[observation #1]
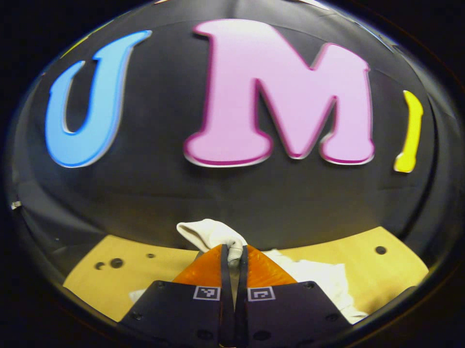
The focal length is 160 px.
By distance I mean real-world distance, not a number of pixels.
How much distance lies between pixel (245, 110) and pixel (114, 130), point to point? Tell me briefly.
20.8 cm or so.
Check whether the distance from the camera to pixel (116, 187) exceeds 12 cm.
Yes.
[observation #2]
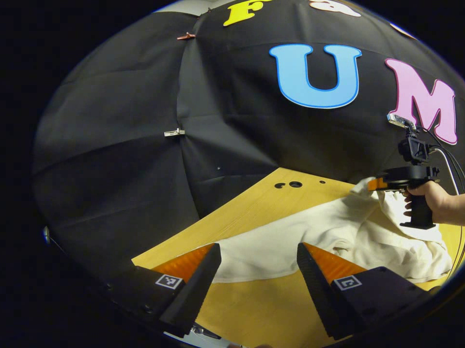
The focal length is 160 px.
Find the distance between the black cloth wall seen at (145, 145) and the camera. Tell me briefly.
Close to 59.8 cm.
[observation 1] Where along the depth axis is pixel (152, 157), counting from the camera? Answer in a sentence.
Pixel (152, 157) sits about 21.9 cm away.
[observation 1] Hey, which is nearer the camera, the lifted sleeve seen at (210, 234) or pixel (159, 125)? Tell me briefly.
The lifted sleeve seen at (210, 234).
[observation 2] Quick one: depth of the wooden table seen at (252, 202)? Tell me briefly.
Around 49.7 cm.
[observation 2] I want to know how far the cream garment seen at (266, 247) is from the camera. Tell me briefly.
Maybe 31.0 cm.
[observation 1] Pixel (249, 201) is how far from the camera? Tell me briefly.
Approximately 26.3 cm.
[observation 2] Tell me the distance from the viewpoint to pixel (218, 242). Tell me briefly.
Around 33.6 cm.
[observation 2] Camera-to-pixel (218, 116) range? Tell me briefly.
About 68.7 cm.
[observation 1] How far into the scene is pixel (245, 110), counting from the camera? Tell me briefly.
About 18.3 cm from the camera.
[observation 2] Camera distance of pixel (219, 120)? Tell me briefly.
69.6 cm.
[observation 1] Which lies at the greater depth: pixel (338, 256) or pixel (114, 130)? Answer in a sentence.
It would be pixel (338, 256).
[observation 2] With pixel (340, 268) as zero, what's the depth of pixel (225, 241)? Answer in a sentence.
Pixel (225, 241) is 26.8 cm farther back.
